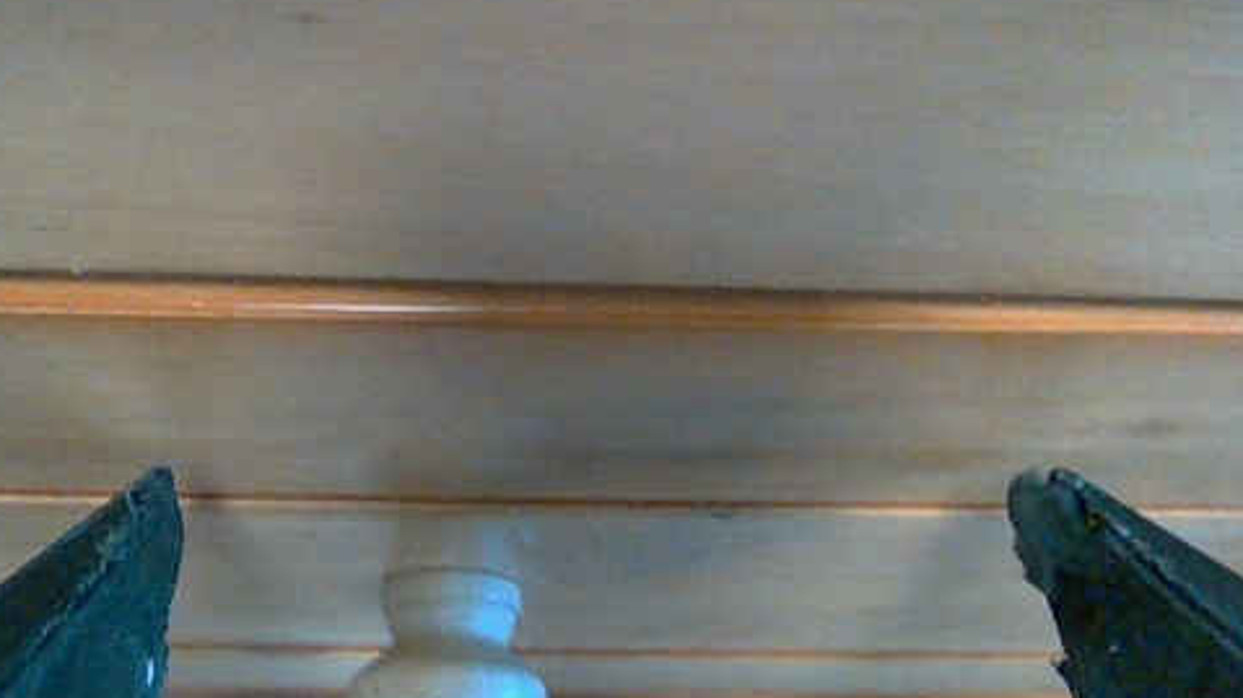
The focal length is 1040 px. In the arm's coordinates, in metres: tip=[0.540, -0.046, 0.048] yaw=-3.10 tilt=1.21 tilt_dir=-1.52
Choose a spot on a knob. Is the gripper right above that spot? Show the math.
Knob: at (450, 691)
Going straight down, the gripper lands at: (586, 495)
Gap right in the image ≈ -0.014 m
Gap up in the image ≈ -0.008 m
Image right, in the arm's axes = (cos(yaw), sin(yaw)) = (cos(-3.10), sin(-3.10)) = (-0.999, -0.042)
Image up, in the arm's axes = (-sin(yaw), cos(yaw)) = (0.042, -0.999)
Move = gap right × image right + gap up × image up = -0.014 × (-0.999, -0.042) + (-0.008) × (0.042, -0.999) = (0.014, 0.009) m
New position = tip + move = (0.540, -0.046) + (0.014, 0.009) = (0.554, -0.037) m
Length of the move = √(0.014² + 0.009²) = 0.017 m
Lined up (within 0.02 m)? 0.017 < 0.02, so yes
